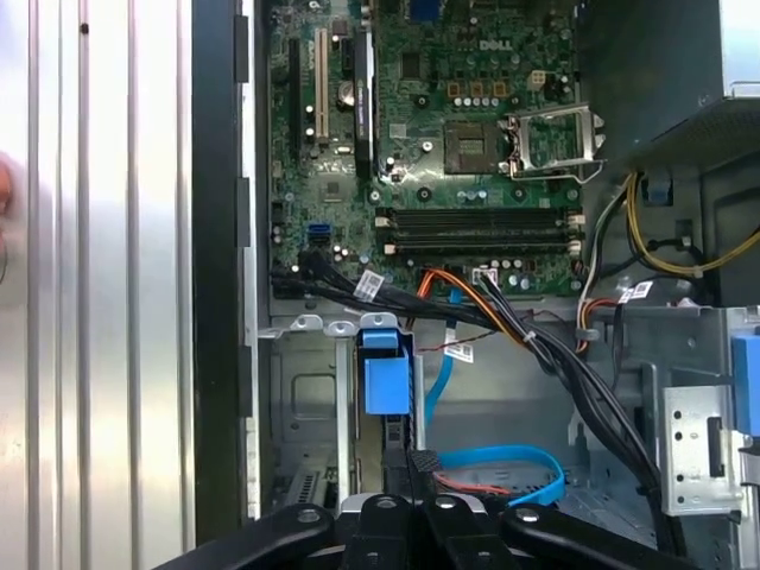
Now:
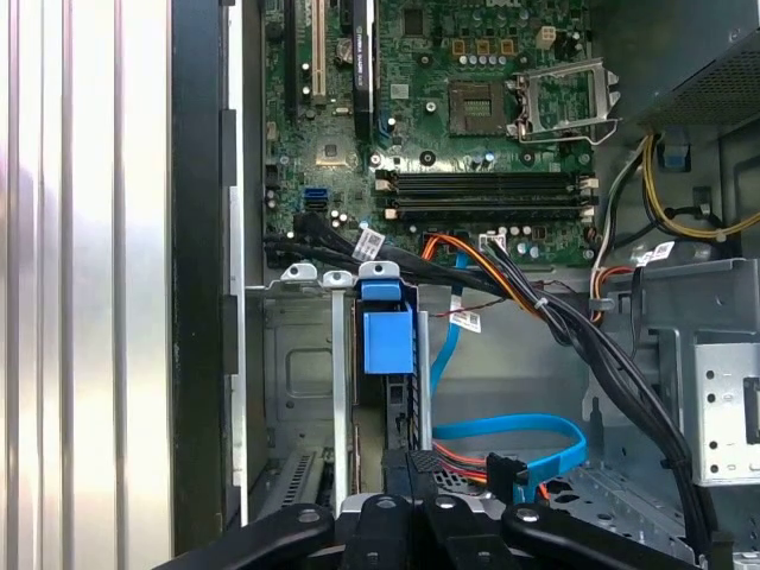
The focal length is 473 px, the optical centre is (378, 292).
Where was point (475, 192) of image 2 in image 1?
[469, 227]
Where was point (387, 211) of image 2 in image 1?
[386, 247]
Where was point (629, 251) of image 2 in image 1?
[615, 281]
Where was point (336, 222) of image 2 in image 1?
[338, 256]
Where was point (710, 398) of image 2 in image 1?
[677, 436]
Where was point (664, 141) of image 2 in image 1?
[648, 178]
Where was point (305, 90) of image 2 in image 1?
[309, 132]
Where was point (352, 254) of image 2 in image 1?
[353, 292]
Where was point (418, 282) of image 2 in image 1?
[415, 317]
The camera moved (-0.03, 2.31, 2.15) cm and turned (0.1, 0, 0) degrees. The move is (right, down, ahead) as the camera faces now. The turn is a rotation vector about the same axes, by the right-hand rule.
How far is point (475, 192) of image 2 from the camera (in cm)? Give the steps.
Match in image 1: (469, 227)
Lens distortion: small
Without the rotation = (469, 227) rotated by (-0.1, 0, 0) degrees = (469, 228)
Parallax in y = 228 - 192 = 36 px
Pixels from centre = 228 - 292 = -64 px
Depth = (focal length * move down - pixels from centre * move ahead) / parallax = (473 * 2.31 - (-64) * 2.15) / 36 = (1092.63 - (-137.6)) / 36 = 1230.23 / 36 = 34.2 cm
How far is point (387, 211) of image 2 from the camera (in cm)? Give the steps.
Match in image 1: (386, 247)
Lens distortion: small
Without the rotation = (386, 247) rotated by (-0.1, 0, 0) degrees = (386, 248)
Parallax in y = 248 - 211 = 37 px
Pixels from centre = 248 - 292 = -44 px
Depth = (focal length * move down - pixels from centre * move ahead) / parallax = (473 * 2.31 - (-44) * 2.15) / 37 = (1092.63 - (-94.6)) / 37 = 1187.23 / 37 = 32.1 cm
